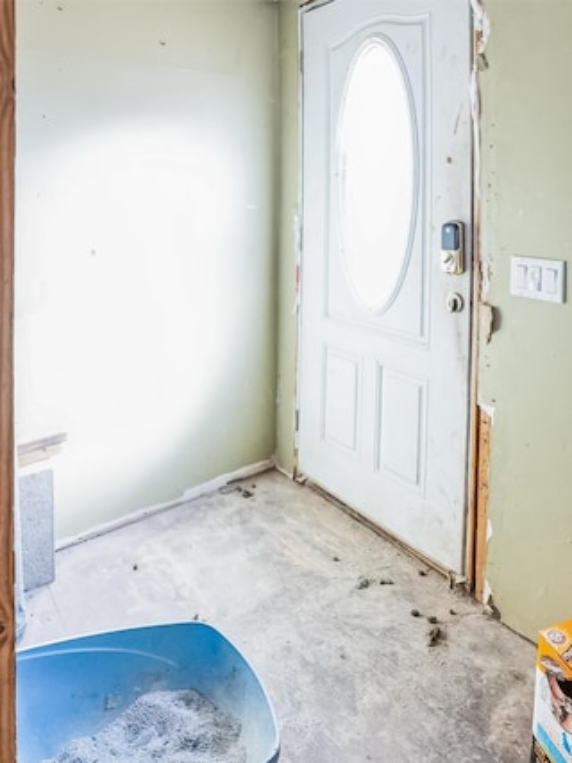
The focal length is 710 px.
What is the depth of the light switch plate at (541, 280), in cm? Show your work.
Edge pixels: (509, 278), (565, 278)
Physical size ≈ 15.2 cm
Size in pixels = 565 - 509 = 56 px
Distance = focal length * physical size / size in pixels = 710 * 15.2 / 56 = 192.7 cm
